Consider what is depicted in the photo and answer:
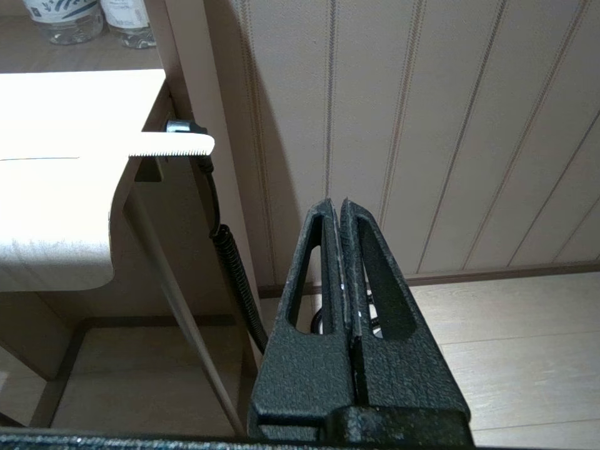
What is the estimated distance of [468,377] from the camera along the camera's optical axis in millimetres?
912

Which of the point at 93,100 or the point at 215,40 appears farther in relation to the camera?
the point at 215,40

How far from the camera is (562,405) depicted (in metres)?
0.86

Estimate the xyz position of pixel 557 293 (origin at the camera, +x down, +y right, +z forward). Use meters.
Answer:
(0.177, 0.665, 1.032)

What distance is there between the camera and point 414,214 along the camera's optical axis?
0.86 meters

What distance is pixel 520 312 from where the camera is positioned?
1.00 m

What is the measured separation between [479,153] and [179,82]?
0.57 m

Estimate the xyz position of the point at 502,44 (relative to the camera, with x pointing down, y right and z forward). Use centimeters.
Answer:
(-26.2, 29.2, 57.8)

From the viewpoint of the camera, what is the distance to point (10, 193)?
270 millimetres

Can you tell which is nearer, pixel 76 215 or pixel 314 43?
pixel 76 215

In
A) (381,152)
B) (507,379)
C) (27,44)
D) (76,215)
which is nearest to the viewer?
(76,215)

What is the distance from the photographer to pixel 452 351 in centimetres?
95.3

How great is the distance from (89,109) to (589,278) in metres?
1.21

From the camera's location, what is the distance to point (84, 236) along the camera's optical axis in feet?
0.86

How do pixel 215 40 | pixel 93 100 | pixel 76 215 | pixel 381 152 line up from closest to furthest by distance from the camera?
pixel 76 215 < pixel 93 100 < pixel 215 40 < pixel 381 152

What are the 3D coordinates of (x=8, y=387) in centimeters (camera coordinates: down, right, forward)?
(38.5, -69.3, 95.5)

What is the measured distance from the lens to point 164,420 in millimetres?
900

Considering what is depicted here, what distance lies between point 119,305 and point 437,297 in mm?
816

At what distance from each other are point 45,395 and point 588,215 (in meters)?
1.31

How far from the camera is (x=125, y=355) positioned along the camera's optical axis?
1000 millimetres

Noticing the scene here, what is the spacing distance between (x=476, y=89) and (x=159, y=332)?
2.947 ft

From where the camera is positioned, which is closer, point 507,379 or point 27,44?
point 27,44

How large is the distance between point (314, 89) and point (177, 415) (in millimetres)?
760
